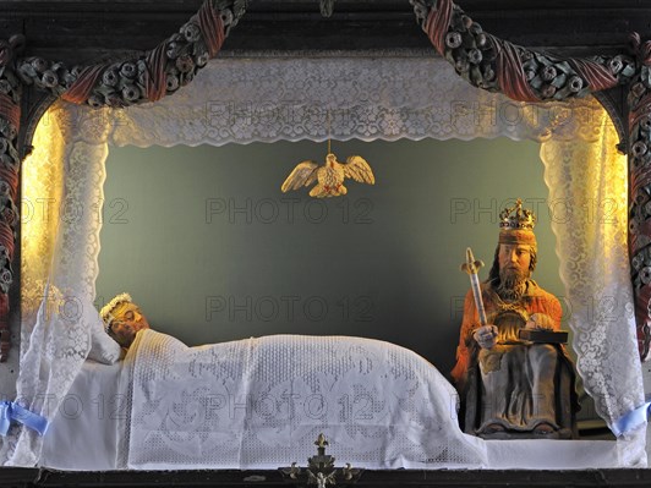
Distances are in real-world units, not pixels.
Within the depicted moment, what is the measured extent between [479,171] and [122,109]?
8.25 feet

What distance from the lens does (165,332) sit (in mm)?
10727

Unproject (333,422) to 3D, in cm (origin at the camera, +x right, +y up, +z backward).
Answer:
(4, -90, -911)

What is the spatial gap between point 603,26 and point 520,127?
0.66 metres

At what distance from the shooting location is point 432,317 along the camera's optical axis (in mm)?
10773

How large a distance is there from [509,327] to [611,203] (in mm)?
995

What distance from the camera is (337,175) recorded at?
413 inches

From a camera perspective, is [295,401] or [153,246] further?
[153,246]

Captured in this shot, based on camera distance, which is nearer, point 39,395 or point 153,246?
point 39,395

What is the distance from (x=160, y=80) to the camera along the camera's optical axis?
8742 mm

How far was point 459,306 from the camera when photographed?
35.1 feet

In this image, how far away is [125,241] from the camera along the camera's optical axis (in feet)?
35.4

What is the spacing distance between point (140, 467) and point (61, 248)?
3.82 ft

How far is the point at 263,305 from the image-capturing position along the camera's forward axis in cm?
1084

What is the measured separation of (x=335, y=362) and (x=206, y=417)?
731 mm

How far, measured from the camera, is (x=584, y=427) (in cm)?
955

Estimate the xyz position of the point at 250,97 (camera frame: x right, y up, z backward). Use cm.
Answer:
(-38, 74, -920)

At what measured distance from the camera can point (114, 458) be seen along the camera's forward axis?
912 centimetres

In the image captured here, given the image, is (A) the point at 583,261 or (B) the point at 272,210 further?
(B) the point at 272,210

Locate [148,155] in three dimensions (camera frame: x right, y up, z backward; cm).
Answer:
(-106, 53, -1084)

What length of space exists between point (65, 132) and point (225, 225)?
6.11ft
